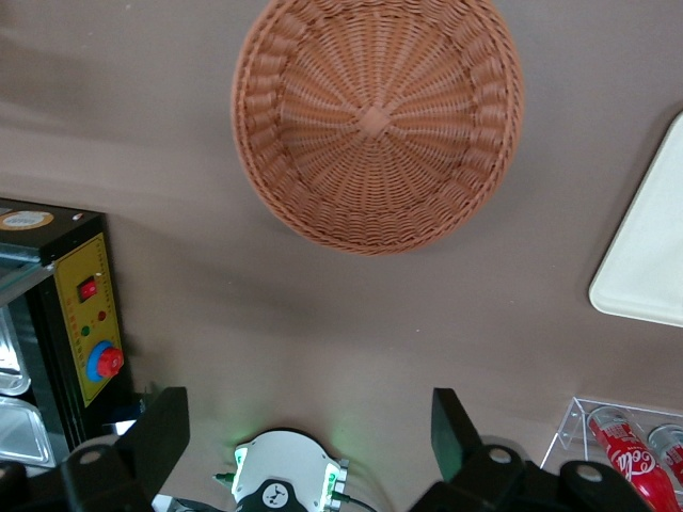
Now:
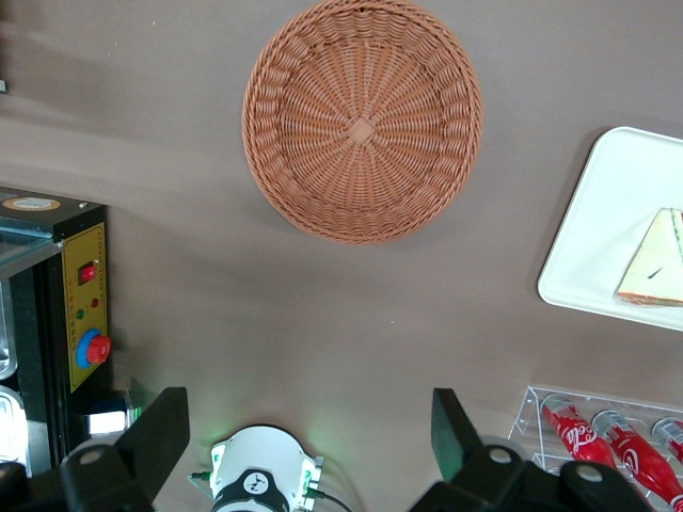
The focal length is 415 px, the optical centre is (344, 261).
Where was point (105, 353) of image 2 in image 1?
[117, 366]
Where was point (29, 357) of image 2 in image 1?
[39, 376]
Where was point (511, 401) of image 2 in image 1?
[553, 413]
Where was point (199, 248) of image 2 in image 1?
[203, 255]
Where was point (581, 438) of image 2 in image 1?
[635, 467]
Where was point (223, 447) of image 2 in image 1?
[245, 449]
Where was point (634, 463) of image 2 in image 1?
out of view
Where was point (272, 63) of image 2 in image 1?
[261, 49]
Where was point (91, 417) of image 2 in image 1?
[110, 425]
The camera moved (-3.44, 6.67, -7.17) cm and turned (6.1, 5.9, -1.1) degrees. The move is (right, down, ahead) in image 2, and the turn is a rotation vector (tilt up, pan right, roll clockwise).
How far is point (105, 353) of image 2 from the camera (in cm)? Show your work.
Match in image 1: (117, 366)
Lens distortion: small
With the camera's turn undone = (117, 366) rotated by (-6.1, -5.9, 1.1) degrees = (46, 418)
Shift in y = 418 - 353 = 65 px
Pixels from centre = 418 - 261 = 157 px
Depth = (focal length · move down - pixels from centre · move ahead) / shift = (415 · 6.67 - 157 · (-7.17)) / 65 = (2768.05 - (-1125.69)) / 65 = 3893.74 / 65 = 59.9 cm
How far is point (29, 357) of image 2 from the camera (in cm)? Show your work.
Match in image 1: (39, 376)
Lens distortion: small
With the camera's turn undone = (39, 376) rotated by (-6.1, -5.9, 1.1) degrees = (-49, 431)
Shift in x = -49 - 29 = -78 px
Pixels from centre = -49 - 344 = -393 px
Depth = (focal length · move right - pixels from centre · move ahead) / shift = (415 · (-3.44) - (-393) · (-7.17)) / (-78) = (-1427.6 - 2817.81) / (-78) = -4245.41 / (-78) = 54.4 cm
